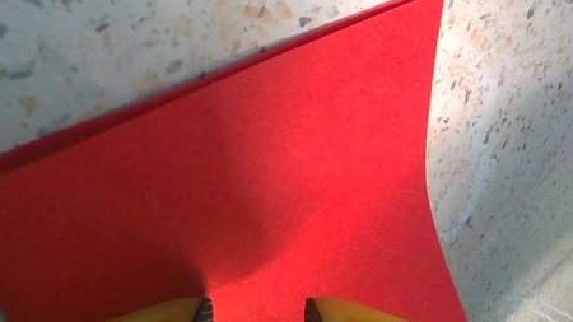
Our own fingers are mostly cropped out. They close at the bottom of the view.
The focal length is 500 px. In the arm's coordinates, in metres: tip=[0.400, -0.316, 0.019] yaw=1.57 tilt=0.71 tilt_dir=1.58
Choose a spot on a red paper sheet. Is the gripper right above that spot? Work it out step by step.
Red paper sheet: at (261, 189)
Spot straight below the gripper: (238, 305)
Error right in the image ≈ 0.006 m
Error up in the image ≈ 0.024 m
Image right, in the arm's axes = (cos(yaw), sin(yaw)) = (cos(1.57), sin(1.57)) = (0.001, 1.000)
Image up, in the arm's axes = (-sin(yaw), cos(yaw)) = (-1.000, 0.001)
Move = error right × image right + error up × image up = 0.006 × (0.001, 1.000) + 0.024 × (-1.000, 0.001) = (-0.024, 0.006) m
Target = tip + move = (0.400, -0.316) + (-0.024, 0.006) = (0.376, -0.310) m
Length of the move = √((-0.024)² + 0.006²) = 0.025 m
Lined up (within 0.02 m)? 0.025 ≥ 0.02, so no
